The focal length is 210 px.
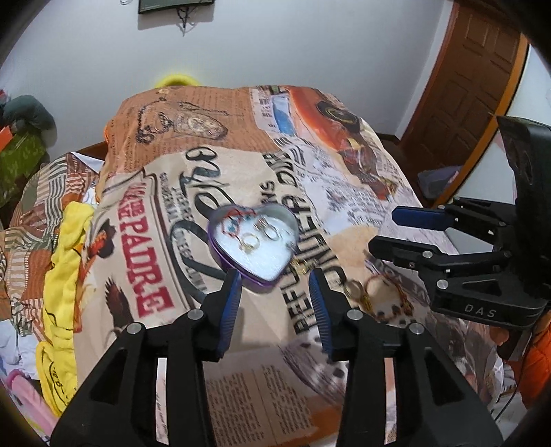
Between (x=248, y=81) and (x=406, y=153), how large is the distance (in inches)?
67.10

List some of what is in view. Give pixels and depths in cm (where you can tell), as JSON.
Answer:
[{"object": "red bead string", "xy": [234, 222]}, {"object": "gold ring", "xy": [250, 241]}, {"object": "wooden door", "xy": [471, 86]}, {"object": "yellow cloth", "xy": [65, 261]}, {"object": "gold-red bracelet", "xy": [393, 303]}, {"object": "purple heart-shaped tin", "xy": [220, 253], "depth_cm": 20.5}]

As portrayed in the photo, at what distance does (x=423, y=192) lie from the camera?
1.40 m

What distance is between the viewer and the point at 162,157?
1.085 feet

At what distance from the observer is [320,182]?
35.2 centimetres

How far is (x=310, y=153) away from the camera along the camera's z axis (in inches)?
16.21

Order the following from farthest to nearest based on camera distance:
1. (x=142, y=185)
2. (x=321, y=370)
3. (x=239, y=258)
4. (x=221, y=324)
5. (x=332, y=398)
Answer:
1. (x=142, y=185)
2. (x=239, y=258)
3. (x=321, y=370)
4. (x=332, y=398)
5. (x=221, y=324)

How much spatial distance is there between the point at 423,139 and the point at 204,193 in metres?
2.16

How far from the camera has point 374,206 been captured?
1.099ft

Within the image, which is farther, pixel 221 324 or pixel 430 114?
pixel 430 114

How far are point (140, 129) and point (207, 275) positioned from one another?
37.0cm

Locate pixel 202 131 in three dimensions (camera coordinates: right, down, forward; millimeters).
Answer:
(-163, -200, 420)

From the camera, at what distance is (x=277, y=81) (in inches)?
46.14

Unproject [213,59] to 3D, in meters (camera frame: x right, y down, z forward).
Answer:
(-0.363, -0.935, 0.918)

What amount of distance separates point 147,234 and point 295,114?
554 millimetres

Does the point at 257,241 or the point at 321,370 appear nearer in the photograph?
the point at 321,370

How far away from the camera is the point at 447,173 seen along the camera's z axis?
4.022 ft

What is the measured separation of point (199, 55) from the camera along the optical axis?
34.02 inches
